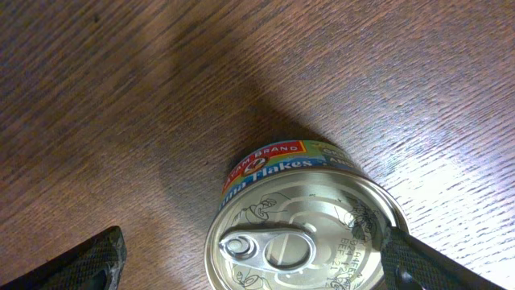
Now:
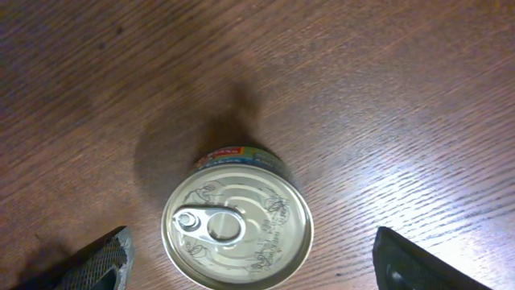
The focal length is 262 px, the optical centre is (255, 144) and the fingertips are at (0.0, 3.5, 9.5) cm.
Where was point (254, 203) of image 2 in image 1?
[329, 219]
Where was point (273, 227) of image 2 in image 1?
[353, 247]
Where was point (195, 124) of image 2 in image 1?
[229, 114]
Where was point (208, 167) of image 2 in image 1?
[269, 177]
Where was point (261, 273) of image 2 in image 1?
out of view
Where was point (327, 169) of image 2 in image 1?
[403, 161]
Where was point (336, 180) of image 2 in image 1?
[414, 173]
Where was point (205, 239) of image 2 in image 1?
[262, 268]
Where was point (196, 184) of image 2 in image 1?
[251, 200]
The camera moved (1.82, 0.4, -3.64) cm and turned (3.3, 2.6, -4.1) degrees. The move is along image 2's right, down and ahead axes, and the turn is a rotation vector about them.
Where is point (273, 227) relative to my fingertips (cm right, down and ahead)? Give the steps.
Match in image 1: (353, 247)
Lens distortion: small
Without the rotation = (353, 247) rotated by (-3.3, -2.6, 4.1) degrees = (334, 270)
Disparity in x = 334 - 273 = 61 px
Pixels from centre = 334 - 255 = 79 px
Depth = (focal length * move right - pixels from centre * move ahead) / disparity = (262 * 1.82 - 79 * (-3.64)) / 61 = (476.84 - (-287.56)) / 61 = 764.4 / 61 = 12.5 cm
Right of the camera = (x - centre x) * depth / focal length = (273 - 255) * 12.5 / 262 = 0.9 cm
Down from the camera = (y - centre y) * depth / focal length = (227 - 144) * 12.5 / 262 = 4.0 cm
Offset = (right, down, depth) - fingertips = (0.9, 4.0, 12.5) - (0.0, 3.5, 9.5) = (0.9, 0.5, 3.0) cm
Between the fingers? no
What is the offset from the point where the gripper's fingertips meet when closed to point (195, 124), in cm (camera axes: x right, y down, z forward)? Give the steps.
Match in image 1: (229, 114)
Lens distortion: small
Without the rotation = (229, 114) rotated by (-3.3, -2.6, 4.1) degrees = (219, 127)
Disparity in x = 219 - 195 = 24 px
Pixels from centre = 219 - 255 = -36 px
Depth = (focal length * move right - pixels from centre * move ahead) / disparity = (262 * 1.82 - (-36) * (-3.64)) / 24 = (476.84 - 131.04) / 24 = 345.8 / 24 = 14.4 cm
Right of the camera = (x - centre x) * depth / focal length = (195 - 255) * 14.4 / 262 = -3.3 cm
Down from the camera = (y - centre y) * depth / focal length = (124 - 144) * 14.4 / 262 = -1.1 cm
Offset = (right, down, depth) - fingertips = (-3.3, -1.1, 14.4) - (0.0, 3.5, 9.5) = (-3.3, -4.6, 4.9) cm
Between the fingers? no
